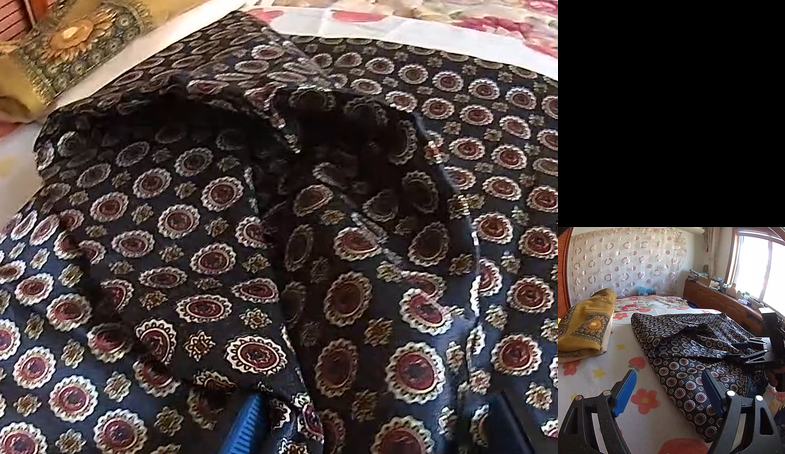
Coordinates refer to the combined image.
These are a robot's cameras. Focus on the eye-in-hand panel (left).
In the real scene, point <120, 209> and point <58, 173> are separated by 1.9 in, point to point.
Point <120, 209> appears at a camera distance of 6.5 in.
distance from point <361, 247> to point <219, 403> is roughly 2.2 in
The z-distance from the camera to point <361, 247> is 4.9 in.
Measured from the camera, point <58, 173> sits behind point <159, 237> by 1.3 in.
